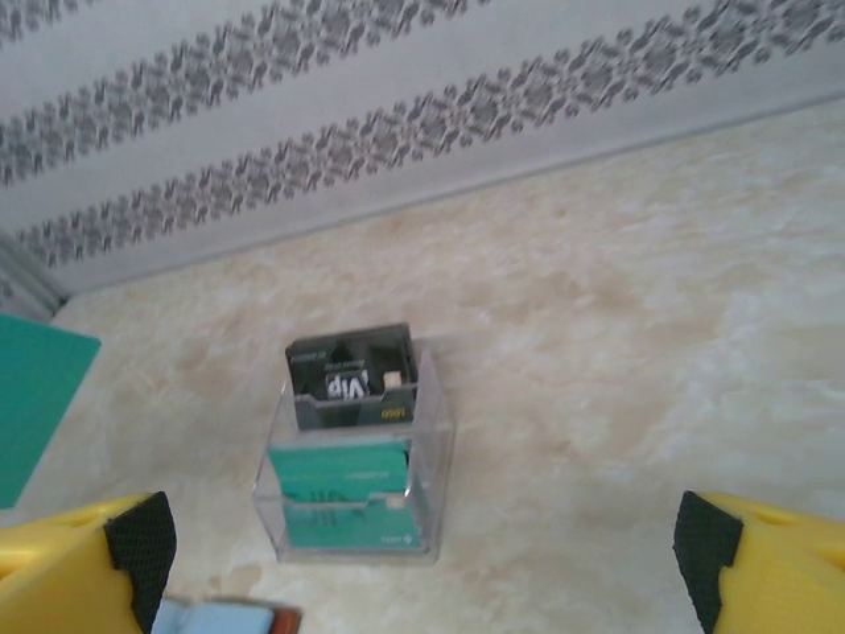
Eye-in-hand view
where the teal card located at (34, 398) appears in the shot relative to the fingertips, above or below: above
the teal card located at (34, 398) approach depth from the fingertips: 9.2cm
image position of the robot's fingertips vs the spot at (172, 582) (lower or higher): higher
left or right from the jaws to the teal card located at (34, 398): left
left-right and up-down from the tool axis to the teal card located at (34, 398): left: 14.5cm / down: 3.6cm
